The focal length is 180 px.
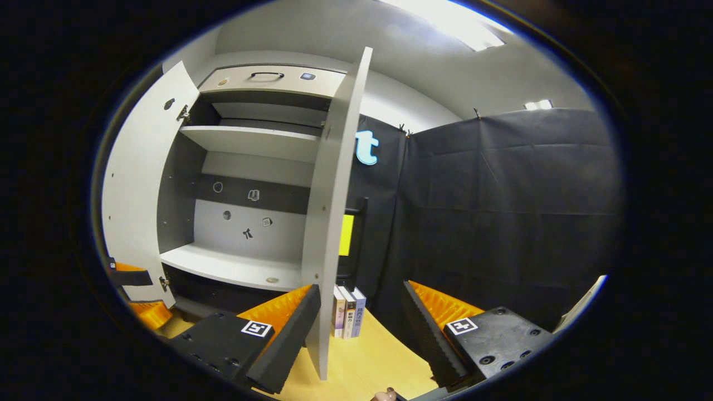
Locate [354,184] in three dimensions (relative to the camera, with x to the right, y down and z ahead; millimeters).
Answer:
(-20, -142, 1051)

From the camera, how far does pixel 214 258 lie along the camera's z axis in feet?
1.382

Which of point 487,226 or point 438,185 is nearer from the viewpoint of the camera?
point 487,226

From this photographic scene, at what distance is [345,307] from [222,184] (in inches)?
26.69

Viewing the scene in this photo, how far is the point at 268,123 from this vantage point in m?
0.606

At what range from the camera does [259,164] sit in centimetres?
58.4

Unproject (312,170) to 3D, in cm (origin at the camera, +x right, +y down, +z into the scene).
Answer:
(-17.7, -15.3, 65.8)

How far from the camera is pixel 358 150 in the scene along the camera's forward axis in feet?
3.434

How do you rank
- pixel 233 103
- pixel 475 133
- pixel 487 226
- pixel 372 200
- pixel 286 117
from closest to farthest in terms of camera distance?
1. pixel 233 103
2. pixel 286 117
3. pixel 487 226
4. pixel 475 133
5. pixel 372 200

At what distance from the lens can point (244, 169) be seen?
56.3 cm

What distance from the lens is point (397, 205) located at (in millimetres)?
1162

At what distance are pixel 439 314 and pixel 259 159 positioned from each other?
2.340 ft

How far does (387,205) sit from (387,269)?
0.485 metres

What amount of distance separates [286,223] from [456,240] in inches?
31.02

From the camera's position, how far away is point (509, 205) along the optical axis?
1.888ft

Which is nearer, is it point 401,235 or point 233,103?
point 233,103

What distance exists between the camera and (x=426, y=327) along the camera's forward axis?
7.2cm
